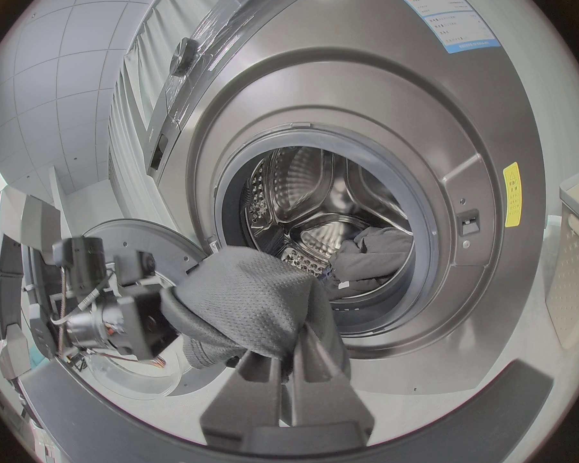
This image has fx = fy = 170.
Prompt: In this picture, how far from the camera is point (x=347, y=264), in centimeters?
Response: Depth: 29.5 centimeters.

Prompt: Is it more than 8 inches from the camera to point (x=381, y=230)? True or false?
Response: True.

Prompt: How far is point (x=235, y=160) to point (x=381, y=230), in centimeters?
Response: Estimated: 27.5 centimeters.

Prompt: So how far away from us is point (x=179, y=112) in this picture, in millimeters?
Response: 188 millimeters or so.

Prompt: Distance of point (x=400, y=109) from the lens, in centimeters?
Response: About 9.8 centimeters.

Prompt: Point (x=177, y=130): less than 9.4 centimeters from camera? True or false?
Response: False.

